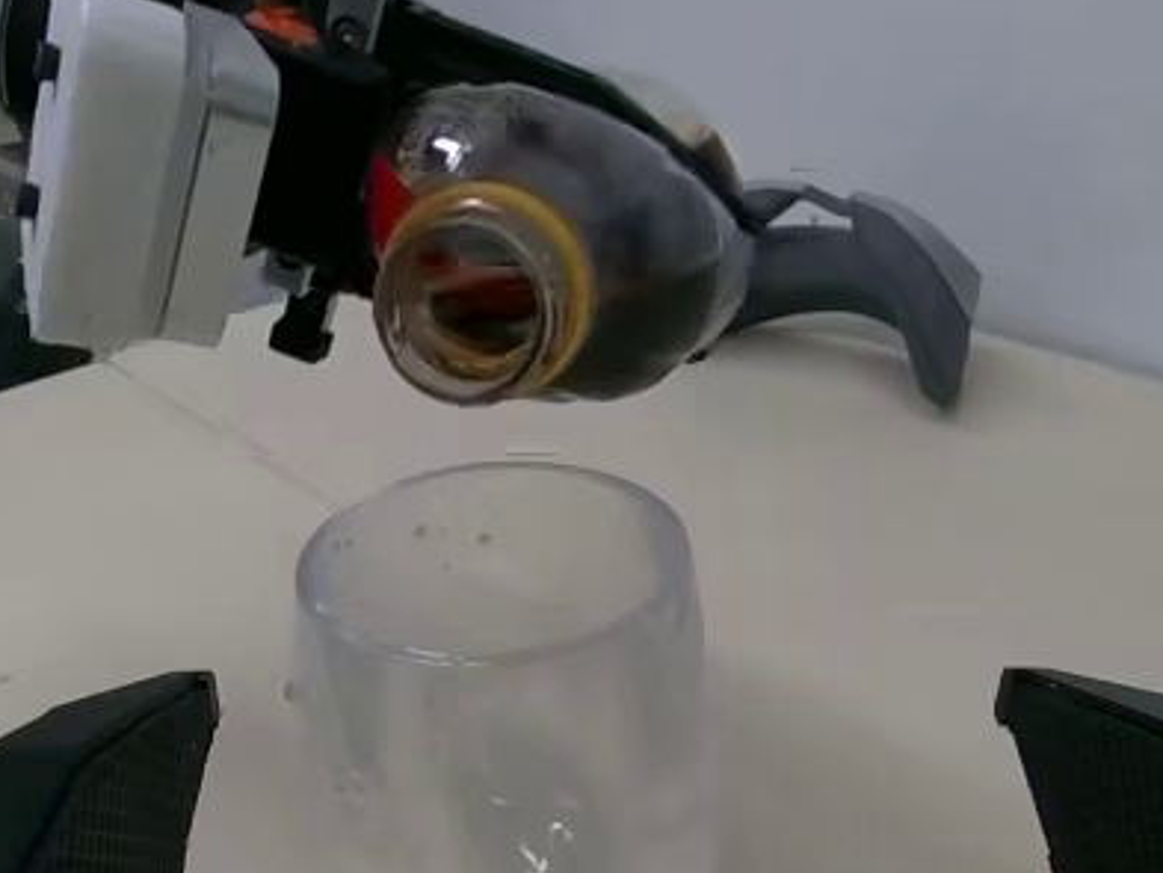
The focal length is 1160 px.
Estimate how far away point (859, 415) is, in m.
0.59
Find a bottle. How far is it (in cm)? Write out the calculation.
Position in the image: (560, 264)
Edges: (560, 99), (560, 398)
Apparent size = 398 - 99 = 299 px
Physical size ≈ 4.6 cm
Distance from the camera = focal length × physical size / apparent size = 1160 × 4.6 / 299 = 17.8 cm
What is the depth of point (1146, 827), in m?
0.08
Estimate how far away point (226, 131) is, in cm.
16.1
